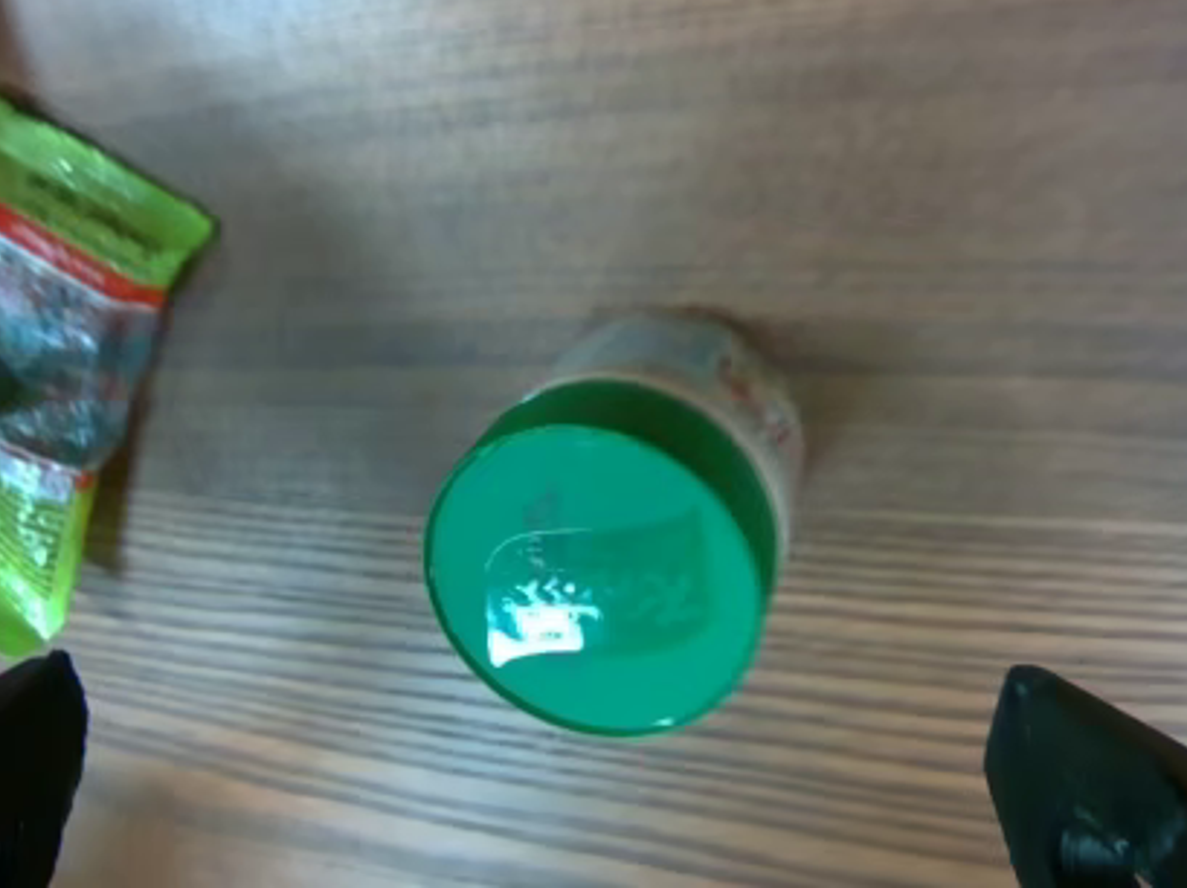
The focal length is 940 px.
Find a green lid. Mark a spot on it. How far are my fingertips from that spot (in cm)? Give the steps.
Where the fingertips would meet: pixel (534, 709), depth ≈ 9.5 cm
Green lid: pixel (599, 544), depth ≈ 16.6 cm
Forward = object depth - fingertip depth = 16.6 - 9.5 = 7.1 cm
Right of the fingertips ≈ 1.1 cm
Down from the fingertips ≈ -0.3 cm
Straight-line distance = √(forward² + right² + down²) = √(7.1² + 1.1² + (-0.3)²) = 7.2 cm
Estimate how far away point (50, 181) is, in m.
0.282
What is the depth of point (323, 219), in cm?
26.5
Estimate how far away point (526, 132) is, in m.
0.238
